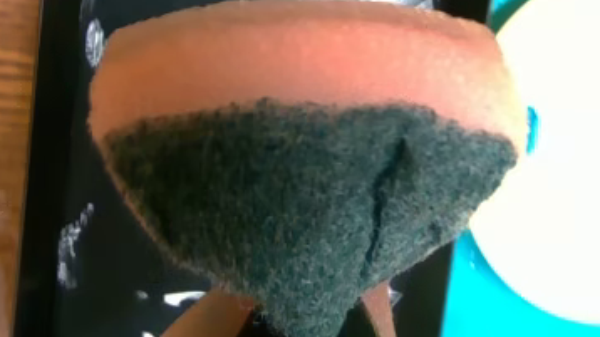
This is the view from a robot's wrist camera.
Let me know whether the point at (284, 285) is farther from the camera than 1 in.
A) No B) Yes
B)
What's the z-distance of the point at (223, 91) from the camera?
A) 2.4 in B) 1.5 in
A)
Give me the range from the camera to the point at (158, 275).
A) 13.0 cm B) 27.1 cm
B)
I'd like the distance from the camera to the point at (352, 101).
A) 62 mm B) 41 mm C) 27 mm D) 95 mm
A)
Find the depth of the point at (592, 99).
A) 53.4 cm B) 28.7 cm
B)
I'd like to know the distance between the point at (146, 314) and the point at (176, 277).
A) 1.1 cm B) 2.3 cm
B)
